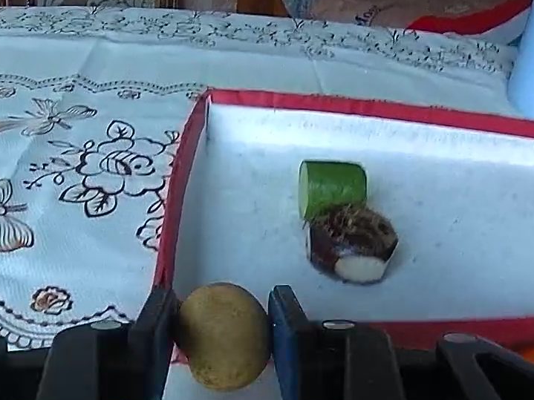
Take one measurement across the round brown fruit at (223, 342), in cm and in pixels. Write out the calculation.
True size ≈ 2.8 cm
Endpoints: (221, 283), (225, 391)
Size in pixels = √((225 − 221)² + (391 − 283)²) = 108 px
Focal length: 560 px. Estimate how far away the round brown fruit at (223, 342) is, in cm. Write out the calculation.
Depth = focal length × true size / size in pixels = 560 × 2.8 / 108 = 14.5 cm
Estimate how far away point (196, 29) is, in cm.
59.5
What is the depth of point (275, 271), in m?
0.252
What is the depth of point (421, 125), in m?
0.357
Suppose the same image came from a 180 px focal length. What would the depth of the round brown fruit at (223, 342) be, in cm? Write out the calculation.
Depth = focal length × true size / size in pixels = 180 × 2.8 / 108 = 4.7 cm
